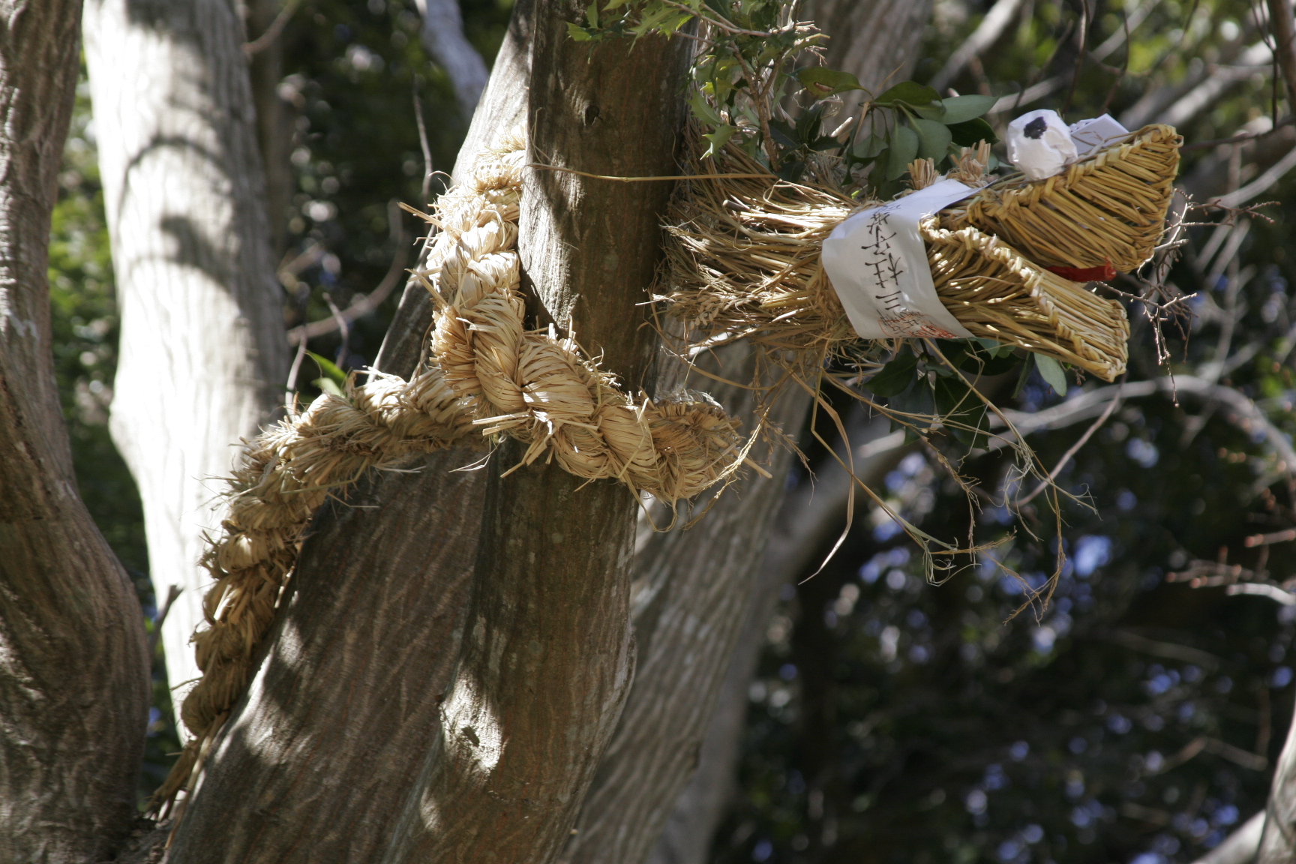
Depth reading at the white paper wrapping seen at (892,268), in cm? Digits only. 125
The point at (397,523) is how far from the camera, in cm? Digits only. 184
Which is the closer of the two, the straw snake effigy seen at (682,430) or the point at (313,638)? straw snake effigy seen at (682,430)
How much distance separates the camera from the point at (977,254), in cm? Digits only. 121
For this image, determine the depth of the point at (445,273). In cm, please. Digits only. 146
